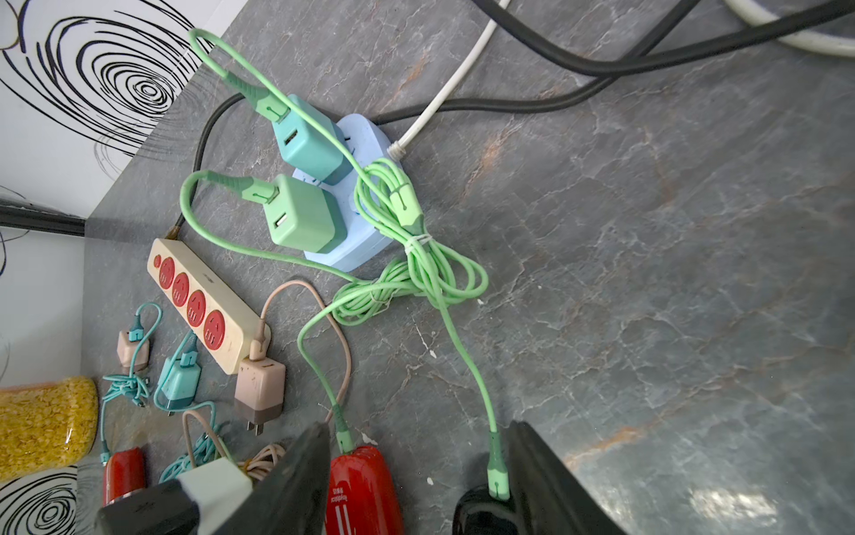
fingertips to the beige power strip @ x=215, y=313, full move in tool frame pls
Left 0.206 metres, down 0.086 metres, forward 0.185 metres.

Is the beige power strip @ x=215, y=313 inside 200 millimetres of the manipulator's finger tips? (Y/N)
N.

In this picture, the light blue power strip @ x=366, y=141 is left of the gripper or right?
Left.

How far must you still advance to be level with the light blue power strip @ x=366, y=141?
0.174 metres.

